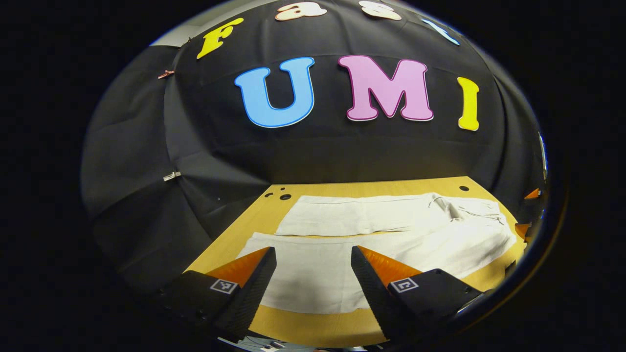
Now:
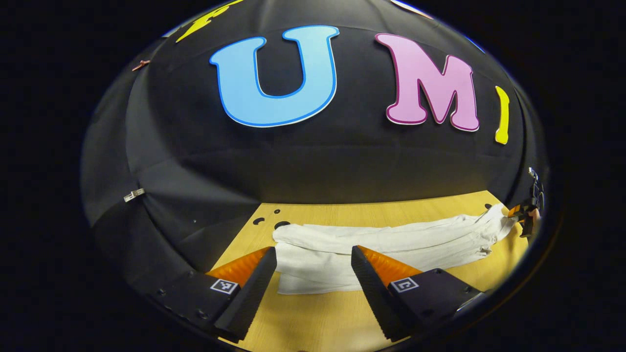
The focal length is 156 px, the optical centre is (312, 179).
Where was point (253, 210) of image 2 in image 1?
[264, 190]
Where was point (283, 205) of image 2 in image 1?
[287, 185]
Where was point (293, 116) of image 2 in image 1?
[290, 120]
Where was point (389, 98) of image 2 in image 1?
[349, 103]
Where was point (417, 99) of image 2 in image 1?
[368, 102]
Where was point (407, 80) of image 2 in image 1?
[360, 90]
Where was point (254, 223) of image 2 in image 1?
[265, 196]
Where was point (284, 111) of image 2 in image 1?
[285, 118]
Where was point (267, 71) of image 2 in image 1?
[272, 91]
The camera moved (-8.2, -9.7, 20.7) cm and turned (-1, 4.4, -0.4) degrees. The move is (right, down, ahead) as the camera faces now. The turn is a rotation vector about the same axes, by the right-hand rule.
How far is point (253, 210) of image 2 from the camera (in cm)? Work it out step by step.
In image 1: (264, 190)
Lens distortion: too large to triangulate
Estimated depth ≈ 61.9 cm
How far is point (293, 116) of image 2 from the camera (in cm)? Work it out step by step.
In image 1: (290, 120)
Lens distortion: too large to triangulate
Estimated depth ≈ 33.0 cm
